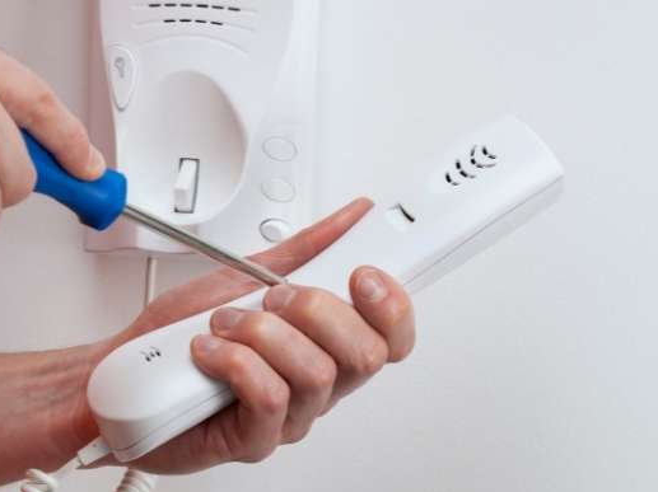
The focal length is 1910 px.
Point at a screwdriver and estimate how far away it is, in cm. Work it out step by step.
Position in the image: (116, 206)
Endpoints: (22, 135), (284, 282)
Apparent size = sqrt((284 - 22)**2 + (282 - 135)**2) = 300 px
Real size ~ 11.1 cm
Depth = focal length * real size / apparent size = 1910 * 11.1 / 300 = 70.7 cm
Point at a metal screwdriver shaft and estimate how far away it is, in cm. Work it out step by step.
Position in the image: (204, 247)
Endpoints: (124, 209), (285, 284)
Apparent size = sqrt((285 - 124)**2 + (284 - 209)**2) = 178 px
Real size ~ 7.0 cm
Depth = focal length * real size / apparent size = 1910 * 7.0 / 178 = 75.1 cm
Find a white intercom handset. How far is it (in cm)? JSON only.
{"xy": [381, 239], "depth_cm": 76.1}
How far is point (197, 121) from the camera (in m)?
0.841
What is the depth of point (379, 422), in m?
0.871
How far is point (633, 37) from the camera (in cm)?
82.5
